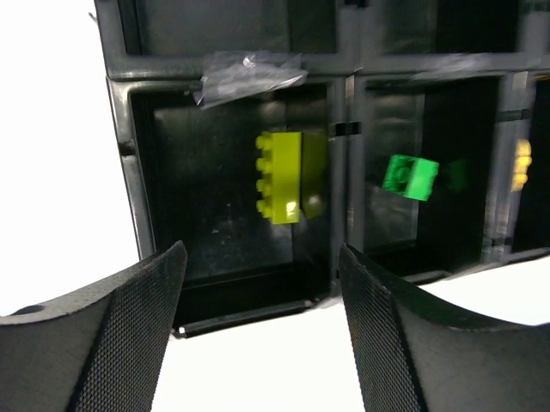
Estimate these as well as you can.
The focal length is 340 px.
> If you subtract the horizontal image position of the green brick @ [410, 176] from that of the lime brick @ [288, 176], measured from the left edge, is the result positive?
no
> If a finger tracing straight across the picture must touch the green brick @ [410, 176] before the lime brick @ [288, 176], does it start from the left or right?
right
